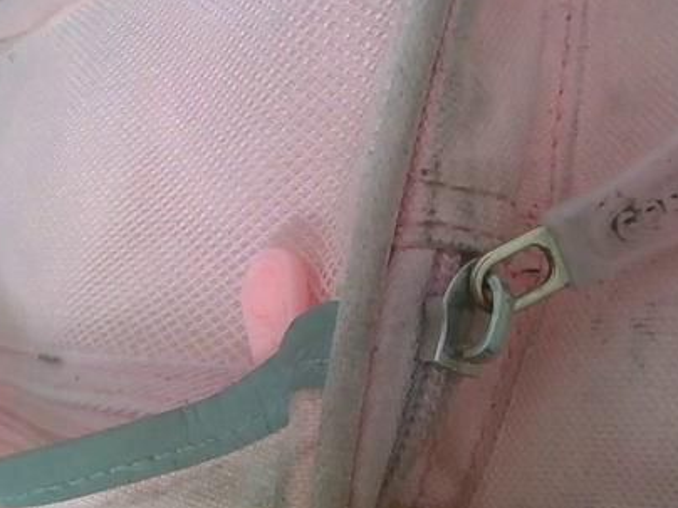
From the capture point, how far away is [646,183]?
0.258 feet

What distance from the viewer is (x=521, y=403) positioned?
0.087 m

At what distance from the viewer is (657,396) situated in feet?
0.267

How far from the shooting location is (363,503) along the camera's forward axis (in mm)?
72

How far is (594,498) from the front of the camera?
0.272ft

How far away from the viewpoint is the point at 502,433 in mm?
87

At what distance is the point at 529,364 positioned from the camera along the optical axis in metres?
0.088

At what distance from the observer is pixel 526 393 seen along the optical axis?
87 mm
